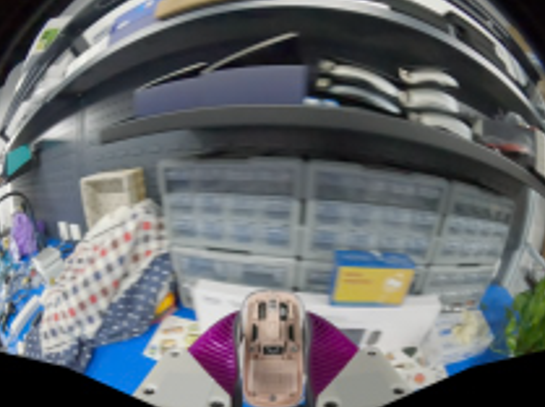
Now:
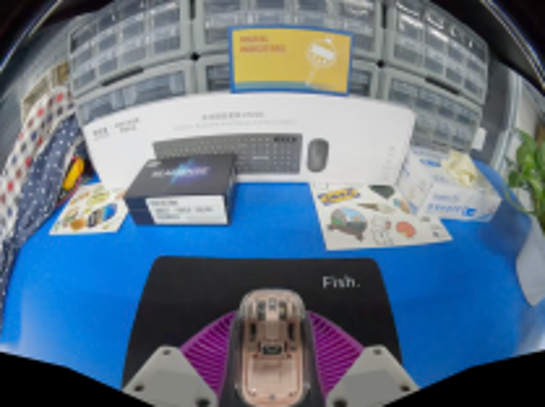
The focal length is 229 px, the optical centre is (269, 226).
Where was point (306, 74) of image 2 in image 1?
[380, 296]
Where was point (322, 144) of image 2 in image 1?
[377, 333]
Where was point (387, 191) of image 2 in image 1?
[412, 351]
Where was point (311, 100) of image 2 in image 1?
[378, 311]
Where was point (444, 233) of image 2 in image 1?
[444, 375]
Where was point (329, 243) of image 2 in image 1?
hidden
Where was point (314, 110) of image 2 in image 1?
[378, 316]
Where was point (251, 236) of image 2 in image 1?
hidden
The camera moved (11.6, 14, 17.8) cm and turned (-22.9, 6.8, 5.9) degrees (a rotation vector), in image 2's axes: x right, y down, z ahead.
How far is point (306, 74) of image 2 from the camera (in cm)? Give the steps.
Same point in image 1: (380, 296)
Lens distortion: too large to triangulate
Depth by eye ≈ 23.4 cm
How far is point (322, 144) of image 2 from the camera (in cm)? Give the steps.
Same point in image 1: (377, 333)
Lens distortion: too large to triangulate
Depth by eye ≈ 30.6 cm
